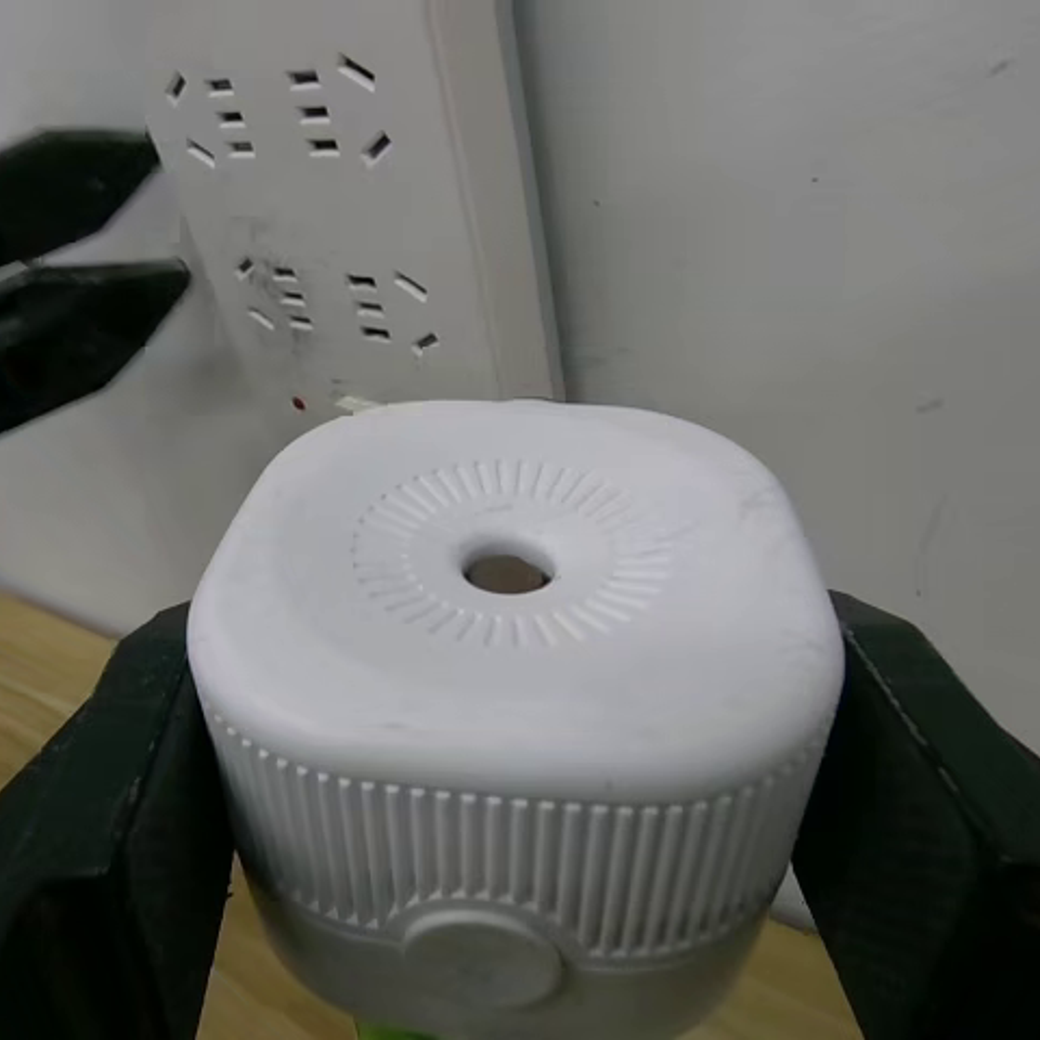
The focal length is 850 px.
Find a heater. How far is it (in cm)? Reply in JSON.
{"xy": [510, 716], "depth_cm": 6.2}
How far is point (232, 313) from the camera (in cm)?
21.0
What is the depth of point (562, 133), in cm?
16.8
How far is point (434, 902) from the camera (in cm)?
6.6
